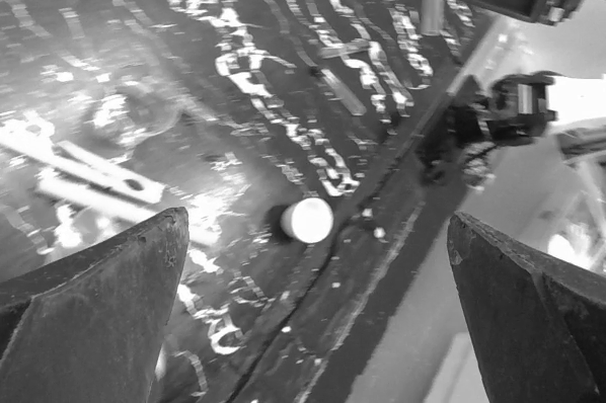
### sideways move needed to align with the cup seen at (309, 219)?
Left: 1.1 centimetres.

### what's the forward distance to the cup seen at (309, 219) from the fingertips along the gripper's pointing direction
16.0 centimetres.

